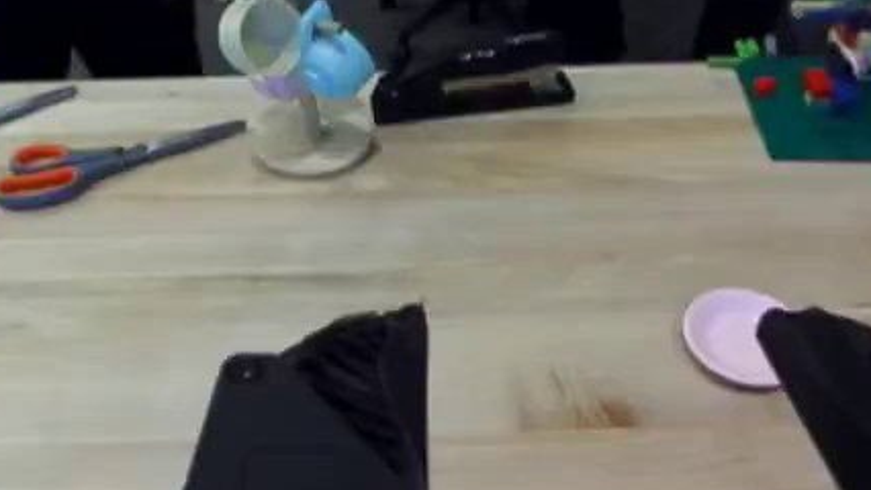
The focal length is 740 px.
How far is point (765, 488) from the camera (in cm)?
41.8
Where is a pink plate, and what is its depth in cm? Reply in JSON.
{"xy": [720, 323], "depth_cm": 49.2}
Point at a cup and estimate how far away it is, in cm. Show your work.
Location: (338, 66)
Endpoints: (301, 26), (357, 91)
Apparent size = sqrt((357 - 301)**2 + (91 - 26)**2) = 86 px
Real size ~ 6.1 cm
Distance from the camera = focal length * real size / apparent size = 740 * 6.1 / 86 = 52.5 cm
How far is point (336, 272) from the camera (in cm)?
53.8
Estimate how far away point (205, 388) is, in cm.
47.1
